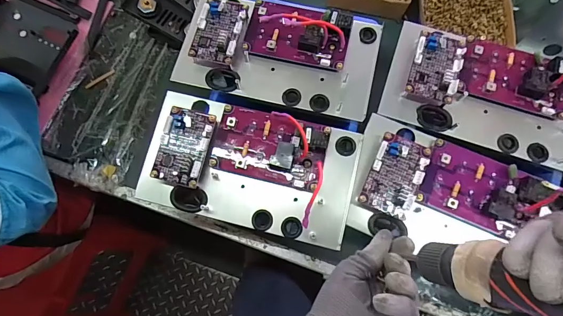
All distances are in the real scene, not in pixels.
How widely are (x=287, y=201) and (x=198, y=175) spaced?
0.113m

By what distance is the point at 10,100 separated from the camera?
1.464 feet

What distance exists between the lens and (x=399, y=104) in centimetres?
46.3

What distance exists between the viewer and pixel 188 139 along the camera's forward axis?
1.387 feet

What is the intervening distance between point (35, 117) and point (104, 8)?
0.808 feet

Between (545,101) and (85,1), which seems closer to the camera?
(545,101)

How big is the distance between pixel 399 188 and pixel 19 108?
0.503 metres

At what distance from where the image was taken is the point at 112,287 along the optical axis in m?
1.275

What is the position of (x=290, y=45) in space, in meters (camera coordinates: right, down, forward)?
(0.012, -0.153, 0.471)

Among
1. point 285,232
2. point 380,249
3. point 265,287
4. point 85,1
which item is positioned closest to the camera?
point 380,249

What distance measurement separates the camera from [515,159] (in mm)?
437

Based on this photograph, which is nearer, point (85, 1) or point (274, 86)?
point (274, 86)

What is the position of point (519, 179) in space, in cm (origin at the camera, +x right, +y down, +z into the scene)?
(28.3, 2.5, 41.7)

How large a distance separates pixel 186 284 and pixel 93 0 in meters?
0.975

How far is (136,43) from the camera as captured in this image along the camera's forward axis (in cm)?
59.9

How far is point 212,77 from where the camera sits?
471 millimetres

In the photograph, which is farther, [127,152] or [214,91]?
[127,152]

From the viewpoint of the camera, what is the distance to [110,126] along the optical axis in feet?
1.849

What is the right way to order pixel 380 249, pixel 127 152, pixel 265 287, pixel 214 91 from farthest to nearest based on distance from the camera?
pixel 265 287 → pixel 127 152 → pixel 214 91 → pixel 380 249

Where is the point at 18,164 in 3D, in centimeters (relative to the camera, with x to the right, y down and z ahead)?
(-34.4, 0.9, 45.2)

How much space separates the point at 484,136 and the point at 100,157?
559 millimetres

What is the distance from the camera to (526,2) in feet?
2.239

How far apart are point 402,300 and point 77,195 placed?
0.663 metres
